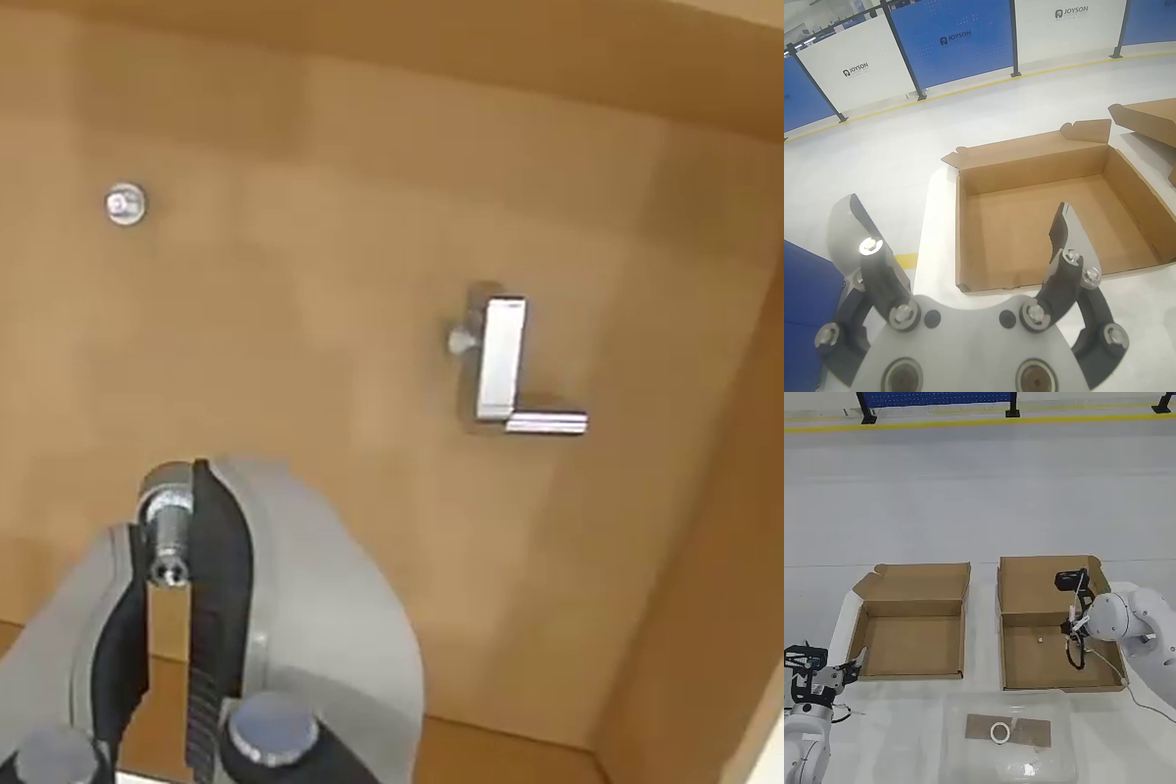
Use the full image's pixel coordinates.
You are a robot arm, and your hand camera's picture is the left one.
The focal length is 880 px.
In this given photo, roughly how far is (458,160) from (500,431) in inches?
3.20

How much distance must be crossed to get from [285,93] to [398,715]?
0.207m

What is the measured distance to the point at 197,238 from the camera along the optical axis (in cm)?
27.0

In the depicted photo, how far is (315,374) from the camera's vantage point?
0.283 meters

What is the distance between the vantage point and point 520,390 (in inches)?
11.50

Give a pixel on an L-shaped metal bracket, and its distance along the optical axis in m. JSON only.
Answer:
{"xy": [507, 374], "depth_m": 0.268}

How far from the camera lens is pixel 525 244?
0.284m

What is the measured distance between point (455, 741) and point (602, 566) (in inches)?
2.94

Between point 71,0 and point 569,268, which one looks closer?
point 71,0

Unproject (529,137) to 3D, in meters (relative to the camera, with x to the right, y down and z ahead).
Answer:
(0.038, -0.071, 0.279)

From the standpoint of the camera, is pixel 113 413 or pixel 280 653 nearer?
pixel 280 653

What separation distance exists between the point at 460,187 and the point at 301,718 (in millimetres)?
213

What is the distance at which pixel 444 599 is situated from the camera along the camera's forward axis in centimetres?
30.3

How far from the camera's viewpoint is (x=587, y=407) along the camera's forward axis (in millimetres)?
296

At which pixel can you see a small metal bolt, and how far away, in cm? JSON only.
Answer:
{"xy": [163, 507], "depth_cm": 12.2}

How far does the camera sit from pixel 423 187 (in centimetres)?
27.7

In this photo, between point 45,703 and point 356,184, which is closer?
point 45,703

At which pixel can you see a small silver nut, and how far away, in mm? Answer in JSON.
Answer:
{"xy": [126, 205], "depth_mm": 257}

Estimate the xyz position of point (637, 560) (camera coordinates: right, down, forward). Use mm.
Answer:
(79, 55, 307)

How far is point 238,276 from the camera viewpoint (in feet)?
0.898
